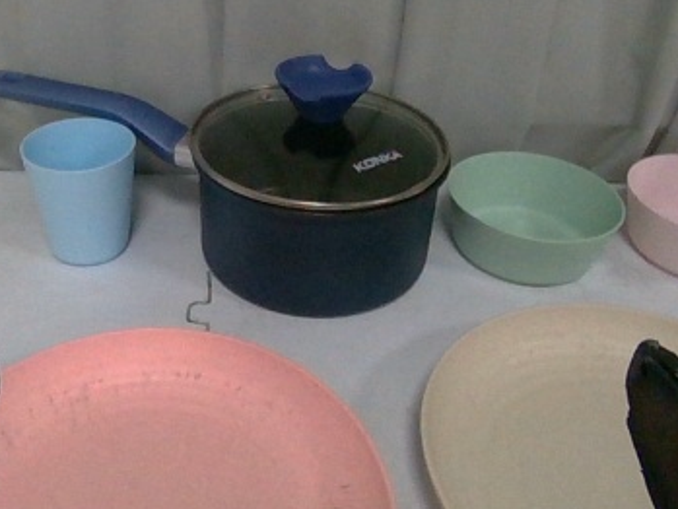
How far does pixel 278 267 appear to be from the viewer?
485 mm

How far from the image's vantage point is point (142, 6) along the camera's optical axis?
20.57 inches

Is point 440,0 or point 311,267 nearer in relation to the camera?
point 311,267

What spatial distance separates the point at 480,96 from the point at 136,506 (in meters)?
0.39

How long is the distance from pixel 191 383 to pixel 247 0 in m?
0.27

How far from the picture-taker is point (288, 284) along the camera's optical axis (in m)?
0.49

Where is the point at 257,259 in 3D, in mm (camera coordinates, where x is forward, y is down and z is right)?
(488, 3, -52)

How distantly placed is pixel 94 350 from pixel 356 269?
0.17 m

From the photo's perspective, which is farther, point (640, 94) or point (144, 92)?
point (640, 94)

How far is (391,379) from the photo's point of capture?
47.2 cm

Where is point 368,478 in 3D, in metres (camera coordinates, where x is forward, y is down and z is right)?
(0.376, 0.103, 0.012)

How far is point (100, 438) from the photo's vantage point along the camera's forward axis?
1.327 feet

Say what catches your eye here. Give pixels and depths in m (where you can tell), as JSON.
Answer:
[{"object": "pink plate", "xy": [169, 492], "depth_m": 0.384}, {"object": "cream plate", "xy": [566, 451]}]

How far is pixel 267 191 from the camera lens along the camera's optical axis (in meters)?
0.46

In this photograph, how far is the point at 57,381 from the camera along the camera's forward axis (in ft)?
1.36

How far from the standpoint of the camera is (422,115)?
1.805 feet

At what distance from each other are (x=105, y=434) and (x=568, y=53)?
1.395ft
